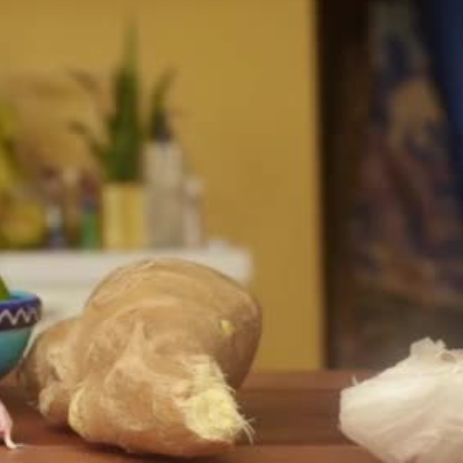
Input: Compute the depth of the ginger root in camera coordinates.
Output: 75.7 cm.
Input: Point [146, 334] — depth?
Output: 77.2 cm.
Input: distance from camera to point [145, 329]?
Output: 77.4 cm.
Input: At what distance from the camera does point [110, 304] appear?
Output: 80.7 cm.
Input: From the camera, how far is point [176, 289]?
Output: 80.4 cm.
